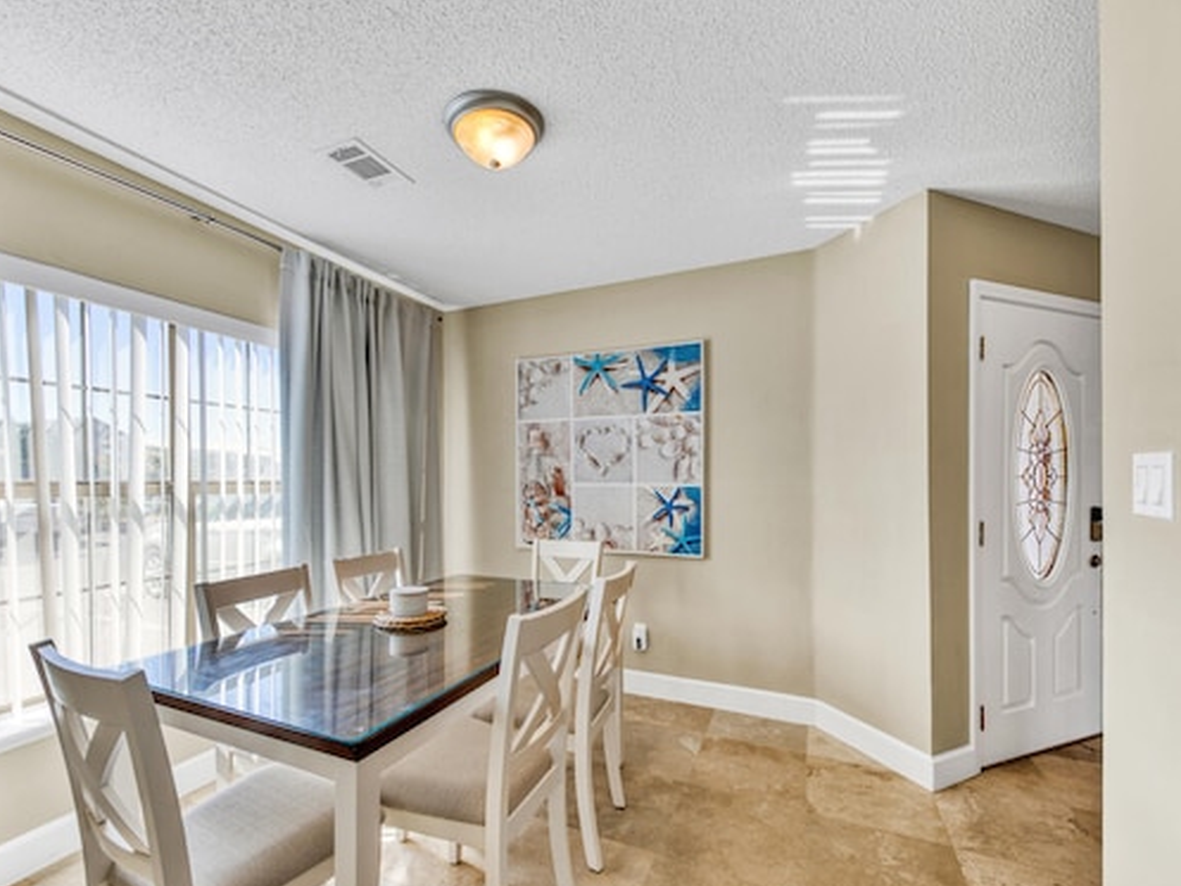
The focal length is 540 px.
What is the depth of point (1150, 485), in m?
0.92
